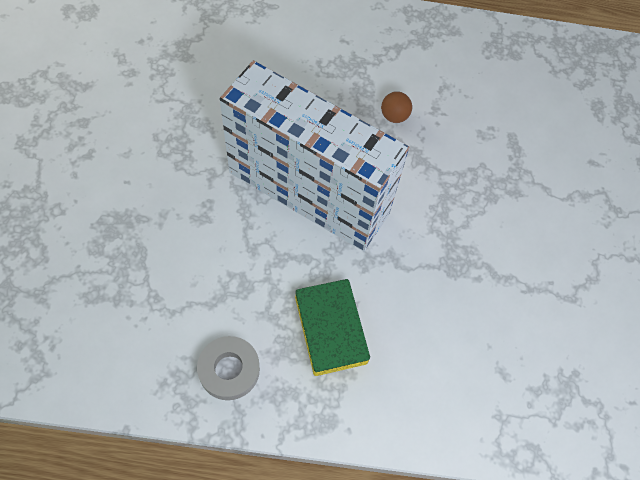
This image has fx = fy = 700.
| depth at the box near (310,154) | 30 inches |
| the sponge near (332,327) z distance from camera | 32 inches |
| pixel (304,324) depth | 32 inches |
